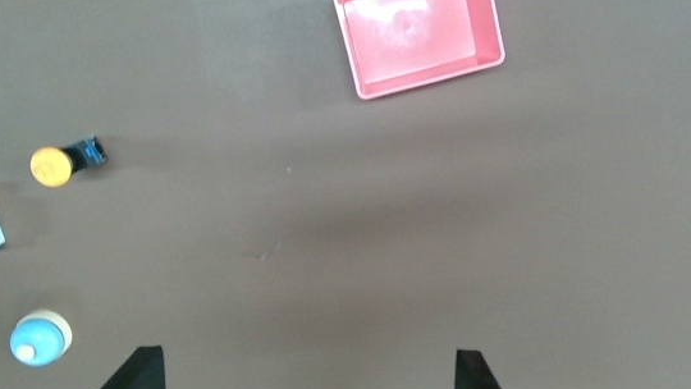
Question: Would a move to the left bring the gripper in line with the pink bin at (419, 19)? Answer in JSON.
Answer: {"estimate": false}

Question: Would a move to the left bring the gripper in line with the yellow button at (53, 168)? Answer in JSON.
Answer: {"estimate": true}

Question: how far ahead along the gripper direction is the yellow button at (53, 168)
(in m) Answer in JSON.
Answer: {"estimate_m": 0.328}

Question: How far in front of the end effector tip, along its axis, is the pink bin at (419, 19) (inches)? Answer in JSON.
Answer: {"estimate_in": 15.1}

